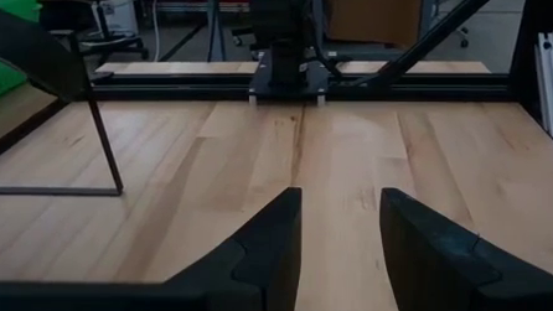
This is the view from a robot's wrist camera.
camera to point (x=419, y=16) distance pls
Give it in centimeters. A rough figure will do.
221 centimeters.

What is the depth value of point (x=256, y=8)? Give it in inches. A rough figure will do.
Looks like 22 inches.

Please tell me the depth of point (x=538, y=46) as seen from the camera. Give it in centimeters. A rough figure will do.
Estimated at 54 centimeters.

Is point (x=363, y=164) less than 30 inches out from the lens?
yes

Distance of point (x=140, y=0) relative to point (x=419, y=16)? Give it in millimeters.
I'd say 2739 millimeters.

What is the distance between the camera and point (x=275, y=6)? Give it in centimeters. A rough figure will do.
About 55 centimeters.

